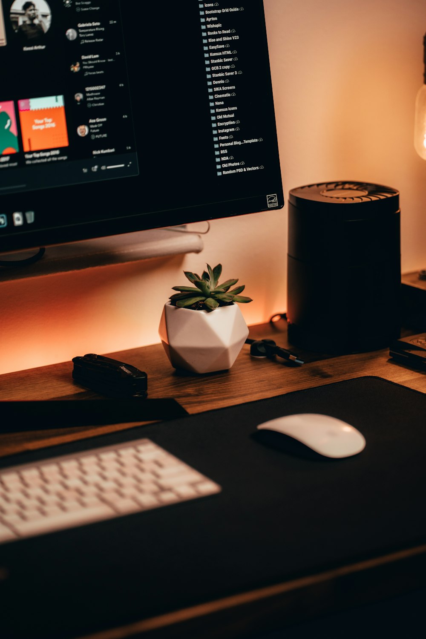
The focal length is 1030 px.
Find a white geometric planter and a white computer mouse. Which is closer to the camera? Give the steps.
White geometric planter: at (202, 337), depth: about 114.5 cm
White computer mouse: at (320, 433), depth: about 96.9 cm
Comparison: 96.9 < 114.5
Answer: white computer mouse
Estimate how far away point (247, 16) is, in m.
1.130
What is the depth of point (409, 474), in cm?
92.7
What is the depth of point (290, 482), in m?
0.921
